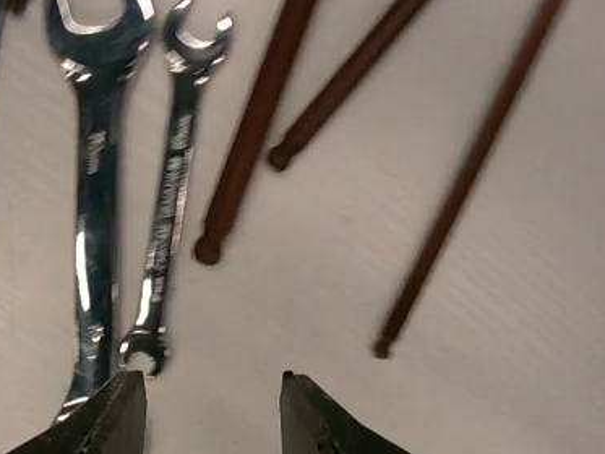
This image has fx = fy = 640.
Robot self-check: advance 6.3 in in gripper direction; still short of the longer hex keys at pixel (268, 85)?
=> no
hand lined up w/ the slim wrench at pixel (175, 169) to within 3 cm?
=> yes
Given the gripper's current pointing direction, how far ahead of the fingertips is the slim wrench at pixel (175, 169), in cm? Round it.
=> 8 cm
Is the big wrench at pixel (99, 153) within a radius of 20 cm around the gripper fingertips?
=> yes
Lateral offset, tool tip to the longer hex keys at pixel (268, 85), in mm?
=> right by 17 mm
